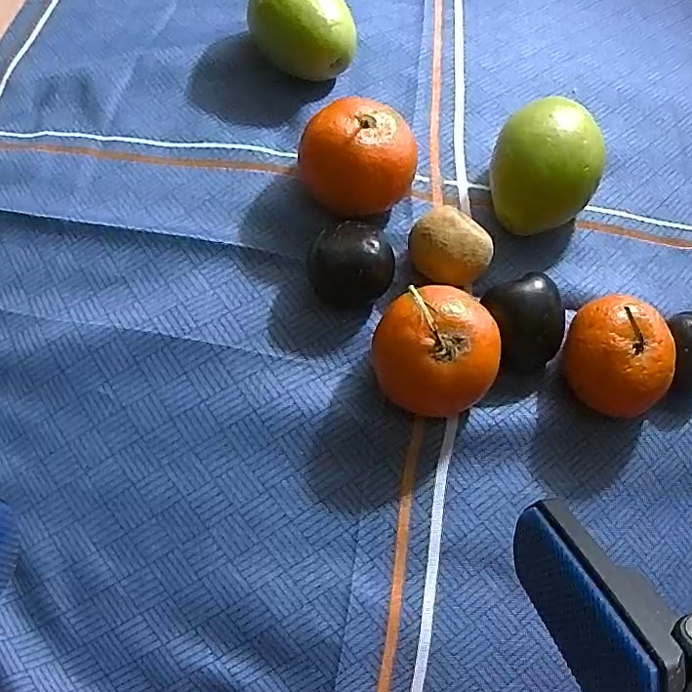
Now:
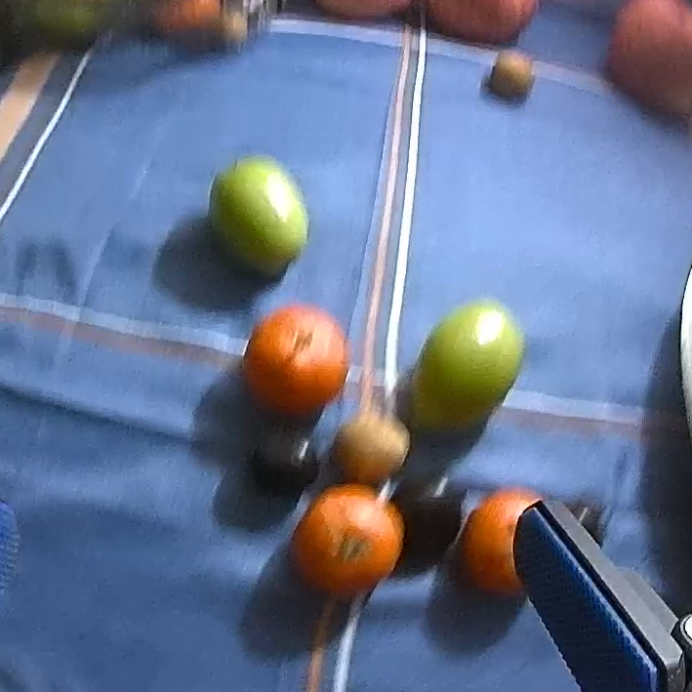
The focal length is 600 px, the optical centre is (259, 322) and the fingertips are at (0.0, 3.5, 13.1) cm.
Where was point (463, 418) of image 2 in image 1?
[548, 217]
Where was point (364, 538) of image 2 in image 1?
[460, 334]
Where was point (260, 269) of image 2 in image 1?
[307, 75]
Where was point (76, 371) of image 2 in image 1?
[102, 193]
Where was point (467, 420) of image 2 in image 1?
[553, 219]
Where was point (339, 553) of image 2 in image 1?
[430, 357]
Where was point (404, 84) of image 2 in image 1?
out of view
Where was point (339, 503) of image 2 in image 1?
[424, 299]
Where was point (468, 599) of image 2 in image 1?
[582, 421]
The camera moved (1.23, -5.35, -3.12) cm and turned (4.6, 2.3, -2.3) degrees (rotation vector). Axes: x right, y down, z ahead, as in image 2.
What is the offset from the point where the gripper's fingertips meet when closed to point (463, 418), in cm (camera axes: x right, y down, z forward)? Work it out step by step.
In image 1: (548, 217)
Lens distortion: too large to triangulate
Depth by eye ≈ 21.4 cm
Right of the camera ≈ 7.6 cm
Down from the camera ≈ 3.6 cm
Offset = (right, down, depth) - fingertips = (7.6, 3.6, 21.4) - (0.0, 3.5, 13.1) = (7.6, 0.1, 8.3) cm
Between the fingers? no
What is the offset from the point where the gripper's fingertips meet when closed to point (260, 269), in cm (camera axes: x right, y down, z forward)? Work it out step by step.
In image 1: (307, 75)
Lens distortion: too large to triangulate
Depth by eye ≈ 25.4 cm
Right of the camera = (x - centre x) × depth / focal length = (260 - 259) × 25.4 / 600 = 0.0 cm
Down from the camera = (y - centre y) × depth / focal length = (269 - 322) × 25.4 / 600 = -2.2 cm
Offset = (right, down, depth) - fingertips = (0.0, -2.2, 25.4) - (0.0, 3.5, 13.1) = (0.0, -5.7, 12.3) cm
Between the fingers? no
